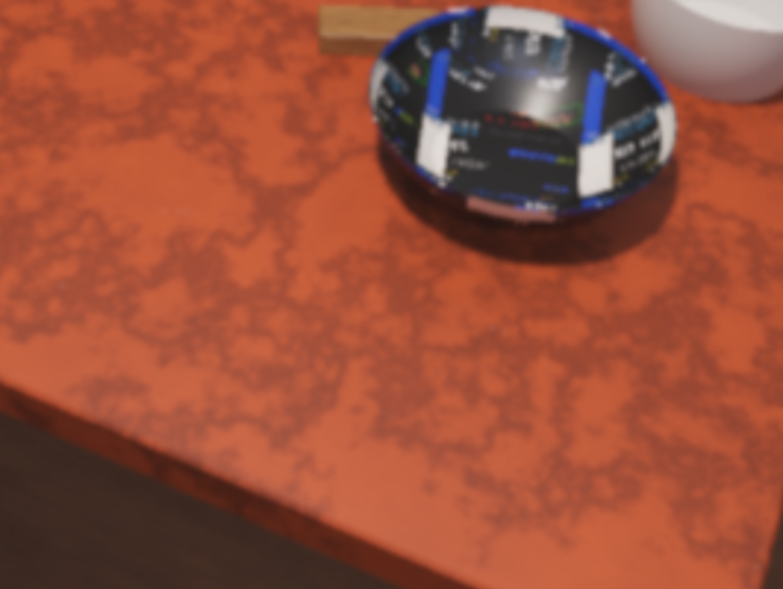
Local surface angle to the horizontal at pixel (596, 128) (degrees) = 38 degrees
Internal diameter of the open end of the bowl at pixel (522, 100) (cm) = 17 cm
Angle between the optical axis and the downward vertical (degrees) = 42 degrees
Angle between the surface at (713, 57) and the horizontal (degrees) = 83 degrees
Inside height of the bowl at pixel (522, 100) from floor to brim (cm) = 4 cm
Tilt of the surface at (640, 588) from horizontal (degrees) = 0 degrees
